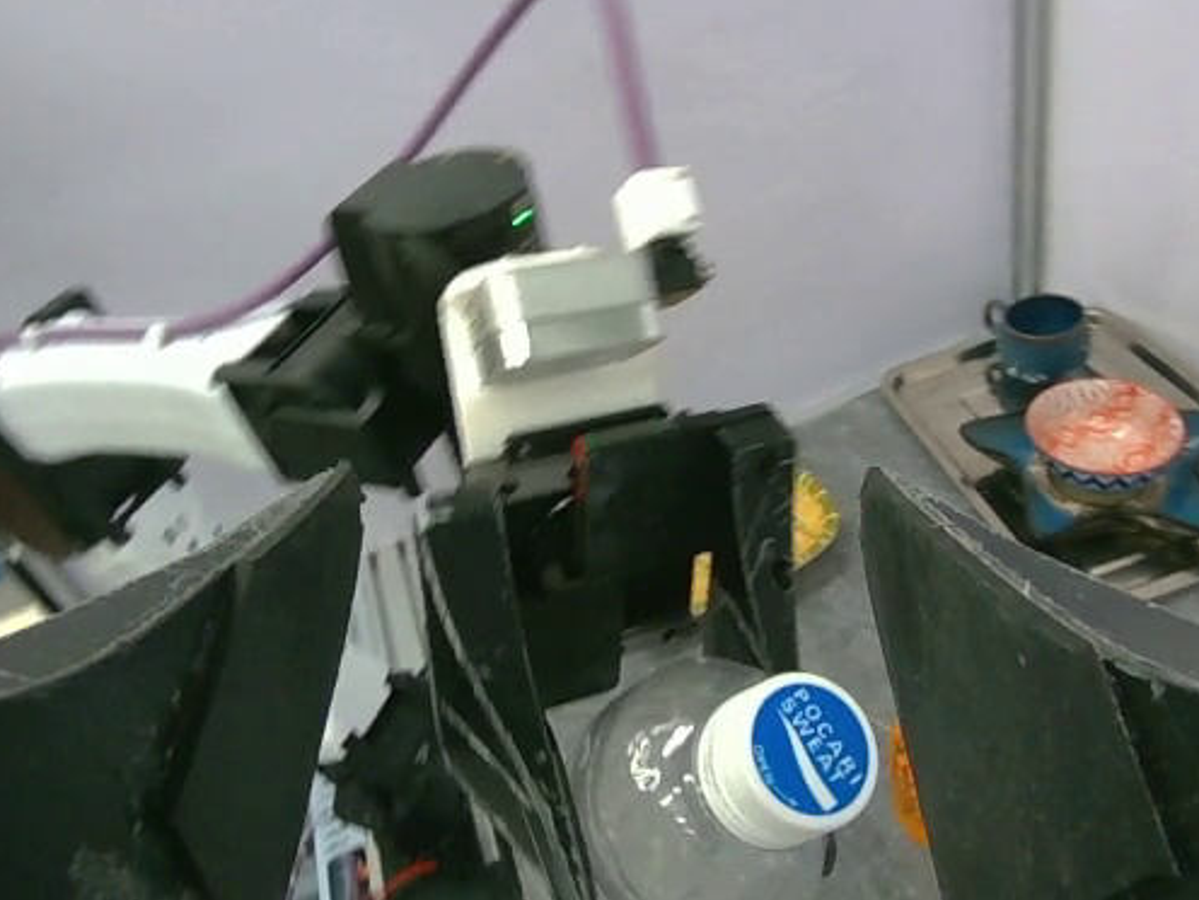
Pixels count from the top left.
Tell me how far it is between the bottle at [716, 770] and the cap at [786, 751]. Reply in plain English. 1.6 cm or so.
Teleop here, how wide is the cap so I can set the jaws? Reply in plain English. About 3.6 cm, judging by the image.
